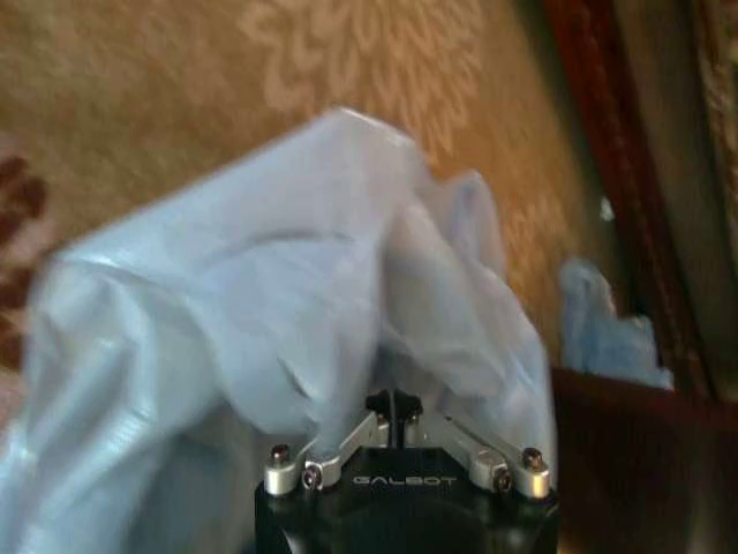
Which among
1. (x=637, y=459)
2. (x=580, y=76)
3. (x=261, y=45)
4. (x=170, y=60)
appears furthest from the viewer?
(x=580, y=76)

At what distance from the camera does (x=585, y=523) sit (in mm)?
441

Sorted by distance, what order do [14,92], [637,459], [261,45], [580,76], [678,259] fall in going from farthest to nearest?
[678,259] → [580,76] → [637,459] → [261,45] → [14,92]

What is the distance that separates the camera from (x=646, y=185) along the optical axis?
67.0 centimetres

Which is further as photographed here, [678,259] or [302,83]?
[678,259]

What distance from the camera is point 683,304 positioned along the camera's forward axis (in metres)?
0.821

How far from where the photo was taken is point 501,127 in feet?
2.077

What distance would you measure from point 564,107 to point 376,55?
0.477m

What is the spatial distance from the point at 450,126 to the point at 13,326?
508 mm

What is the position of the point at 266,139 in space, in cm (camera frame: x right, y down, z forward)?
(-10.9, -10.8, 38.1)

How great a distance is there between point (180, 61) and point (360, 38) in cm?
21.0

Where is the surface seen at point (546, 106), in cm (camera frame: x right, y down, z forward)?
(32.8, -25.0, 71.4)

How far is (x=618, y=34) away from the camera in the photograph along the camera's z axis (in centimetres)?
54.2

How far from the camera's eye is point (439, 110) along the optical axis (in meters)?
0.542

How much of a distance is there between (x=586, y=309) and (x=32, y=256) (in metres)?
0.827

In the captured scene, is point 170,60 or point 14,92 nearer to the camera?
point 14,92

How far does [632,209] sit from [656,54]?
240 mm

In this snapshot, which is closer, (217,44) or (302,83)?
(217,44)

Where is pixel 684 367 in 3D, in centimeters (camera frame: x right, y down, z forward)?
(77.5, 16.1, 93.2)

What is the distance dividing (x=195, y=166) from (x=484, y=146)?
0.441 metres

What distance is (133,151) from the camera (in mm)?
309

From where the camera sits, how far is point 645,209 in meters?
0.701

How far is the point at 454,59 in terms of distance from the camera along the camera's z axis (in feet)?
1.833
